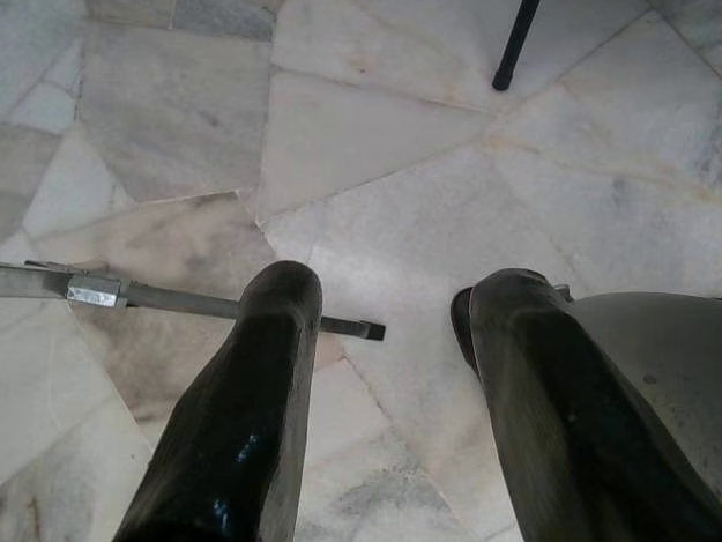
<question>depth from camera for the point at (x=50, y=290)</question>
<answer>About 0.330 metres.</answer>
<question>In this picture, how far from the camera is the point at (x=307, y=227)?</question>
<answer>0.629 metres.</answer>
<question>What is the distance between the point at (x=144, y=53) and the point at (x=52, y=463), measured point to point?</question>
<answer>That's roughly 0.600 metres.</answer>
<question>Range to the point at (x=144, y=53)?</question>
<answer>Around 0.677 metres.</answer>
